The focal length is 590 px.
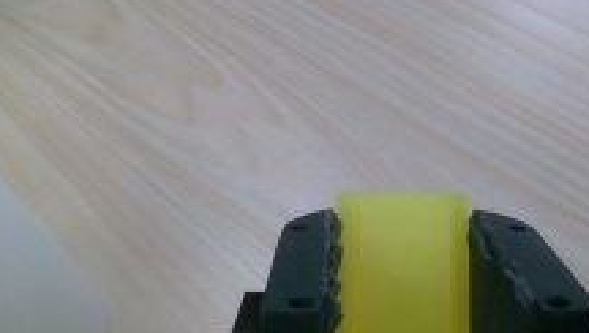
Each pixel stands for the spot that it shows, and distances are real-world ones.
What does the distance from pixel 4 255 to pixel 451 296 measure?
0.335ft

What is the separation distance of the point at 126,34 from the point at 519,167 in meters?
0.189

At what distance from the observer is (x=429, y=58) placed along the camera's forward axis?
9.22 inches

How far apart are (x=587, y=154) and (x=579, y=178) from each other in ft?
0.037

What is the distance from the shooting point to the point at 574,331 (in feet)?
0.223

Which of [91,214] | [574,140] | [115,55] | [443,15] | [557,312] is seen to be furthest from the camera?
[115,55]

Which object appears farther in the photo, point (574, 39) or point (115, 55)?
point (115, 55)

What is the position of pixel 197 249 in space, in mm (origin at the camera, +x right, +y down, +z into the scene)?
(-31, 27, 194)

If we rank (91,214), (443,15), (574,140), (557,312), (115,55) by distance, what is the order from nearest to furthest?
(557,312), (574,140), (91,214), (443,15), (115,55)

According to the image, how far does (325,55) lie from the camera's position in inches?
9.74

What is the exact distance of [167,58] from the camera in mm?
268

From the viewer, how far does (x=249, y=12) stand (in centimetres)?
27.9

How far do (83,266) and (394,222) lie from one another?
0.136 metres

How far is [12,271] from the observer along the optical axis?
0.462 ft

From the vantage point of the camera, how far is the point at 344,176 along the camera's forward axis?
0.202m

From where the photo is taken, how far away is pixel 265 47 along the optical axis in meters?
0.259

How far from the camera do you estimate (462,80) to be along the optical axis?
222 millimetres

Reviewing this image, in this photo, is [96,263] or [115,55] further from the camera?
[115,55]

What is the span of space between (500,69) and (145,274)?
14.7 cm

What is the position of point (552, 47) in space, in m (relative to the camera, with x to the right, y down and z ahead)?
(0.099, -0.046, 0.224)

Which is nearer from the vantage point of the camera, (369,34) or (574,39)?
(574,39)

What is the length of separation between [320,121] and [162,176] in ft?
0.199

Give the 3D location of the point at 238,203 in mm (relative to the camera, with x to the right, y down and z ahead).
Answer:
(-18, 13, 203)
